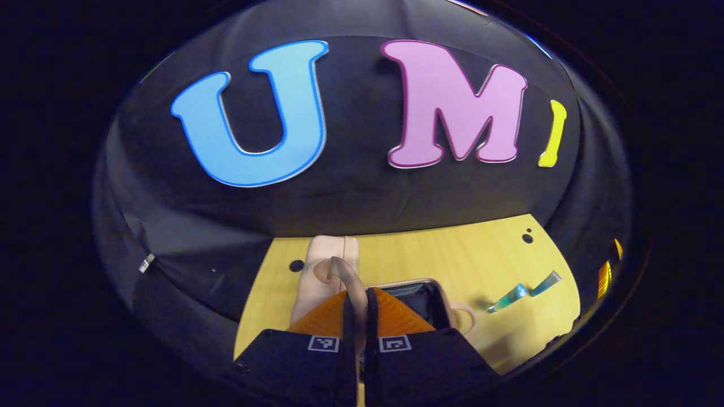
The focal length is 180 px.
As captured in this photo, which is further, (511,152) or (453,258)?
(453,258)

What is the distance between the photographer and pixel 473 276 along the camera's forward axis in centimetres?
43.4

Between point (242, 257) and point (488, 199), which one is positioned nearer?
point (488, 199)

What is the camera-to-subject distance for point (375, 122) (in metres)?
0.29

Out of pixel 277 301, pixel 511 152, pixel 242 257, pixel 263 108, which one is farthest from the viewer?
pixel 242 257

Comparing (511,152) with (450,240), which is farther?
(450,240)

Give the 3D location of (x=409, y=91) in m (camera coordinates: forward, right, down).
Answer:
(0.244, 0.085, -0.230)

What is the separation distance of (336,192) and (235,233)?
0.45m

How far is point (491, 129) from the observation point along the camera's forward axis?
29.0cm

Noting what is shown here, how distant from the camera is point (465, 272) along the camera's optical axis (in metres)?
0.45

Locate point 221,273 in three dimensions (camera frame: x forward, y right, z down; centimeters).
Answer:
(52.0, -55.8, 29.9)

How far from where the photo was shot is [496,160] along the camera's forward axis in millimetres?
355

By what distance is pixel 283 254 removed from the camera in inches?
22.85

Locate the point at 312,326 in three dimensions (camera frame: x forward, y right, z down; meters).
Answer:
(0.066, -0.023, 0.063)

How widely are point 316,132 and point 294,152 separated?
0.06 meters

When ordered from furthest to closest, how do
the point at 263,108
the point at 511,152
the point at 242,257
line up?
the point at 242,257 > the point at 511,152 > the point at 263,108

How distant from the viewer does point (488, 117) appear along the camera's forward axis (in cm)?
26.9

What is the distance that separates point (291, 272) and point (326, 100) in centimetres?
54.2

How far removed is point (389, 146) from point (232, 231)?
1.946 ft

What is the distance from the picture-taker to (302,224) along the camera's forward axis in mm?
514

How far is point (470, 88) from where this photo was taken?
22.6cm

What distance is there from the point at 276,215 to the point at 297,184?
16.0cm
